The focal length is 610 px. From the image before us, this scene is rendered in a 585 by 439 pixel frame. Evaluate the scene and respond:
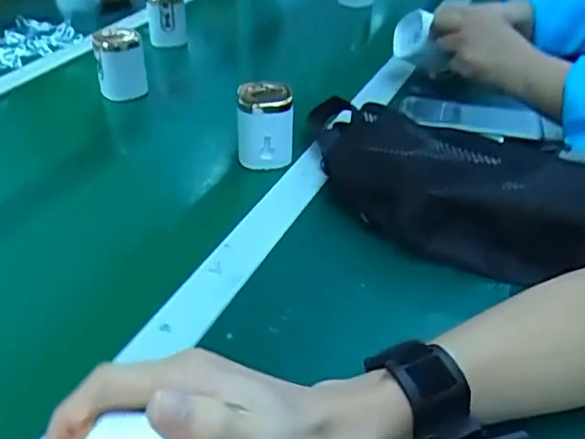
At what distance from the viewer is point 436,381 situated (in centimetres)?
32.1

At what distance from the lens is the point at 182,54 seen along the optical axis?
2.956 ft

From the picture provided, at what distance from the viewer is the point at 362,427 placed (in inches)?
11.77

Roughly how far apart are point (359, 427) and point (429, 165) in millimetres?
272

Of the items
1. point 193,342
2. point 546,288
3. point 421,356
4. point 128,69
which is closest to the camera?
point 421,356

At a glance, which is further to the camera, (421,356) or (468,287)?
(468,287)

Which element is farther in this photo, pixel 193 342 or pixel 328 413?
pixel 193 342

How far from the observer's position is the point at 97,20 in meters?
1.08

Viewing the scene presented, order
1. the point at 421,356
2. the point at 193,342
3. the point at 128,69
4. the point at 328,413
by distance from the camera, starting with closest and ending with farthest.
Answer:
the point at 328,413, the point at 421,356, the point at 193,342, the point at 128,69

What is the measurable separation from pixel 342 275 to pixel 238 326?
9.4cm

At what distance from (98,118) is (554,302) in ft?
2.01

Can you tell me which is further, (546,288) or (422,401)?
(546,288)

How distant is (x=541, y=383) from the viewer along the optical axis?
0.35 m

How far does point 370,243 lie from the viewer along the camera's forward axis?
19.75 inches

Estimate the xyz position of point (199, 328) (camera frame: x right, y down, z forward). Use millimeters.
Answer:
(-66, 77, 427)

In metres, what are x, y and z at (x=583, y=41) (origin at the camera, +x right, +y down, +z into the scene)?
(0.379, -0.232, 0.816)

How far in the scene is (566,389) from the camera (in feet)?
1.18

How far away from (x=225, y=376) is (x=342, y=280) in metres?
0.20

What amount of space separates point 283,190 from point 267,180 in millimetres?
57

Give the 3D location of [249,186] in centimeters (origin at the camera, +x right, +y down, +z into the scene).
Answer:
(-4.6, -3.5, 65.0)

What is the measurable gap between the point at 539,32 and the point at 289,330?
0.53 meters

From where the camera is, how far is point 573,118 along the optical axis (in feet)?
1.96

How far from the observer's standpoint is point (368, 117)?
583mm
